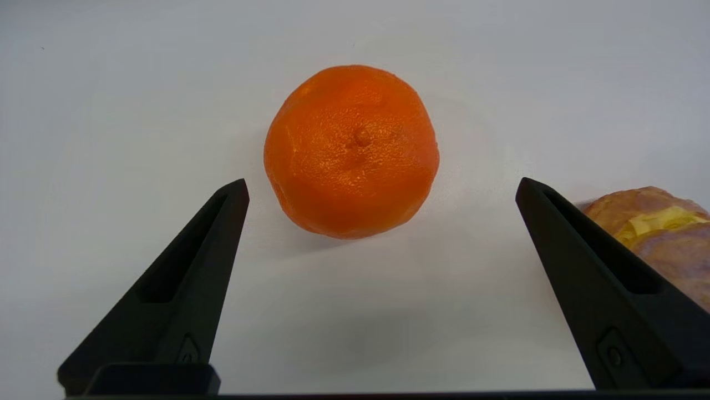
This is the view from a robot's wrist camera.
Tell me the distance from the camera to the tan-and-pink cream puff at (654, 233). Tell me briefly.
About 6.1 inches from the camera.

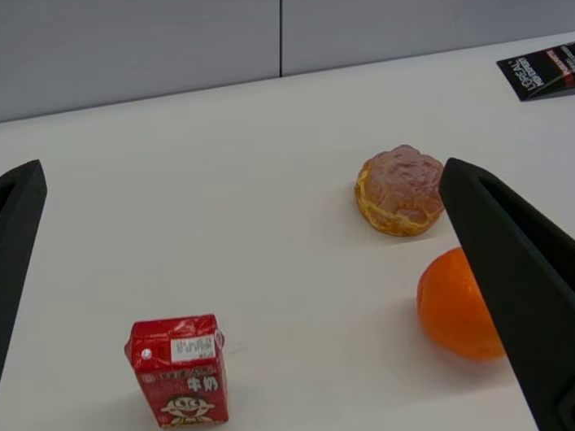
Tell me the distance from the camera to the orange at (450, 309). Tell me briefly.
About 13.9 inches from the camera.

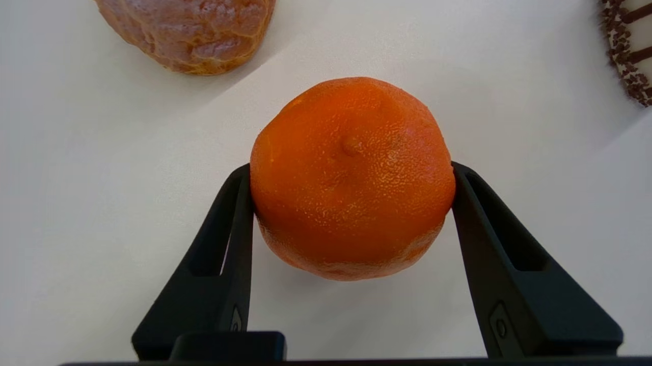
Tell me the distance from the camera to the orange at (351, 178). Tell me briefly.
About 3.5 inches from the camera.

